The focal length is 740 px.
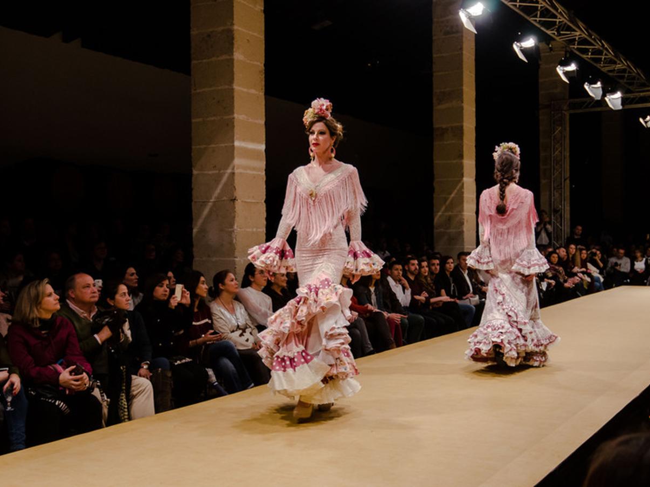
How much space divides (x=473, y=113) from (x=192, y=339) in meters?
6.48

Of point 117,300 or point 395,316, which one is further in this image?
point 395,316

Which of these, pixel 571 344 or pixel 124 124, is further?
pixel 124 124

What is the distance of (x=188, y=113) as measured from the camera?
922 centimetres

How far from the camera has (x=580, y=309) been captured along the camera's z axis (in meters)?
7.71

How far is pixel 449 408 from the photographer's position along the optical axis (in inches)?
140

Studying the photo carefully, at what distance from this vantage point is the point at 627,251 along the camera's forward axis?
1283 centimetres

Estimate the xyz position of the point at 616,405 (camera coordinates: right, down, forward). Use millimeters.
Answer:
(1370, 763, 3491)

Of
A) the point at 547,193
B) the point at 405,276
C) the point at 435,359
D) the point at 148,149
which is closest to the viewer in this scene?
the point at 435,359

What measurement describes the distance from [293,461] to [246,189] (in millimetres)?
3552

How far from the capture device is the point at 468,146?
9.71 meters

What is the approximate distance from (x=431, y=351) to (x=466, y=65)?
535 cm

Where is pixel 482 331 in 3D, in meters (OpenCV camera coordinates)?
(0.94, 0.52, 4.41)

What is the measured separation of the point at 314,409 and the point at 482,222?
180 centimetres

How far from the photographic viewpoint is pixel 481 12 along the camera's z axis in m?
8.17

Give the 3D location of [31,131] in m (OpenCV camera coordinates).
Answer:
(-2.90, -1.11, 7.33)

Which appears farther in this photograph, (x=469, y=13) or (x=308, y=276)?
(x=469, y=13)

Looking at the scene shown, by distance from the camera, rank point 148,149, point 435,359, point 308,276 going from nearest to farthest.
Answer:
point 308,276 < point 435,359 < point 148,149

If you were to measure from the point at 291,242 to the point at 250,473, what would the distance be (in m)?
7.85

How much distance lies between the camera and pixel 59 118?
762 centimetres

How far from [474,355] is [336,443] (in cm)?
170

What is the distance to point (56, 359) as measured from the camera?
3.50 meters

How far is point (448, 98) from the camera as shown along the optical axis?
9.64 meters
